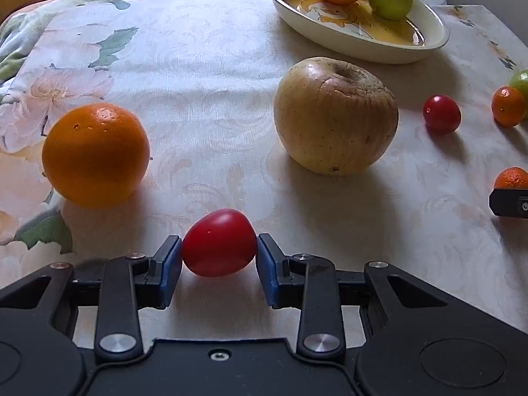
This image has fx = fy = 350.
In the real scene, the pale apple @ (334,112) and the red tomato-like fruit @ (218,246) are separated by 8.3 centimetres, point to point.
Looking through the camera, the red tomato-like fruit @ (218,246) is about 13.5 centimetres away.
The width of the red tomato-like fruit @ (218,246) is 3.2 centimetres.
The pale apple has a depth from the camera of 15.8 centimetres.
